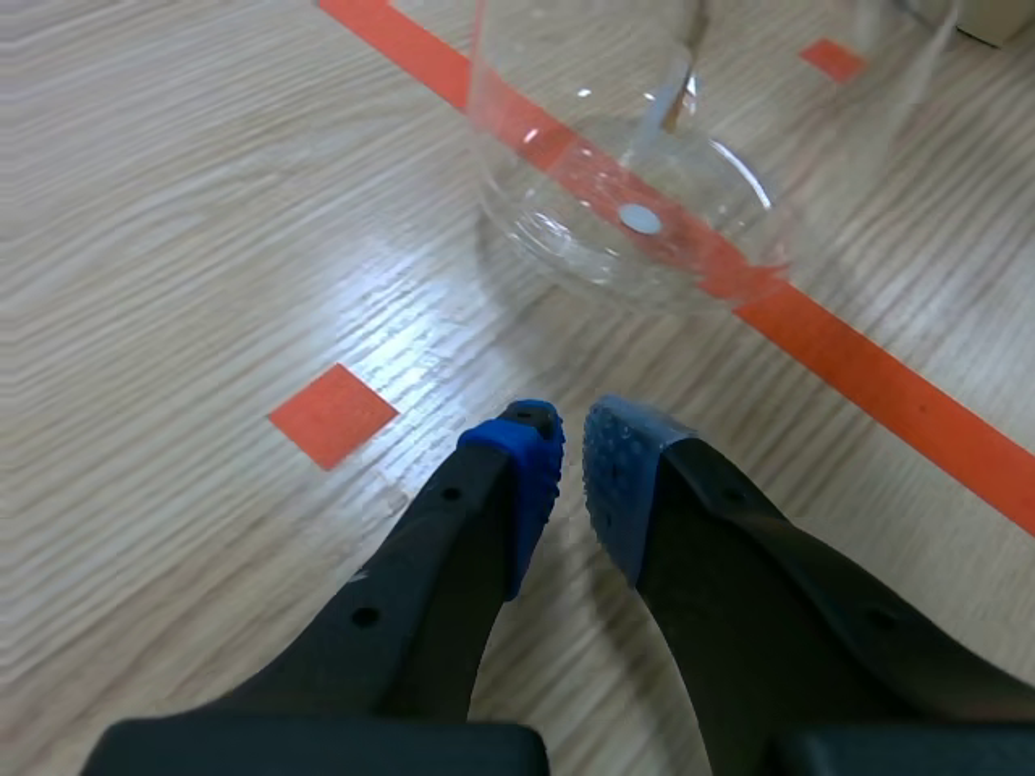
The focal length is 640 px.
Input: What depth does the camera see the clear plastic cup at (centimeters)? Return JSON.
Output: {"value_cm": 18.9}
